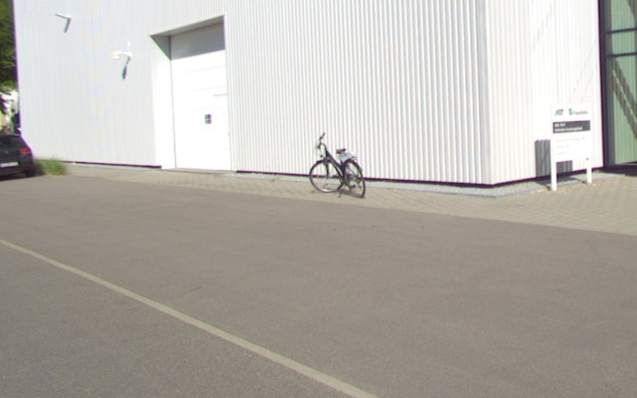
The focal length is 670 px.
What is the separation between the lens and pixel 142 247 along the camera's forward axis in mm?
9318

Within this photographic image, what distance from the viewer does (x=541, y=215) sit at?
29.4 ft

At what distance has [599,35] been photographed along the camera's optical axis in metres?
13.4

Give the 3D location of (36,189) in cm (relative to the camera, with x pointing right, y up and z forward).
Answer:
(-795, 36, 2045)

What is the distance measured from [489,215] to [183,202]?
6940 mm

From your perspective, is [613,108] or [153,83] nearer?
[613,108]

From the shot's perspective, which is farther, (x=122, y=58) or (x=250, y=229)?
(x=122, y=58)

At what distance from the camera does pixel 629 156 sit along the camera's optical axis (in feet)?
46.8

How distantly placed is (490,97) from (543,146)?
1.81m

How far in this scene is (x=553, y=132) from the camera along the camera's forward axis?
12489mm

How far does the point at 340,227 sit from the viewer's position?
374 inches

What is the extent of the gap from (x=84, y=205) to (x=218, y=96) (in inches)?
260

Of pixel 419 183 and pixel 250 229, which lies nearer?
pixel 250 229

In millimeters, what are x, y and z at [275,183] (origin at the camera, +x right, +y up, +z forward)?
(-974, 389, 16220)

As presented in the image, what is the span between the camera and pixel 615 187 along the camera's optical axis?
1166cm

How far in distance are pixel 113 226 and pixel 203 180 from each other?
300 inches

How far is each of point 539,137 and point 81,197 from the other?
420 inches

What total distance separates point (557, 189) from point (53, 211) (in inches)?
393

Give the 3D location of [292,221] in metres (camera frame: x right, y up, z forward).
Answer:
(-0.36, -0.32, 10.34)

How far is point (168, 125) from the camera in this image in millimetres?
23190

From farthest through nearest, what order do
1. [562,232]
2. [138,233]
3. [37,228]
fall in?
[37,228], [138,233], [562,232]

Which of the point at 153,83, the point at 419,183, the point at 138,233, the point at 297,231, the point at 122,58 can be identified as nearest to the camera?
the point at 297,231

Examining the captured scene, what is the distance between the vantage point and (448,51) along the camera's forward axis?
12.0 m
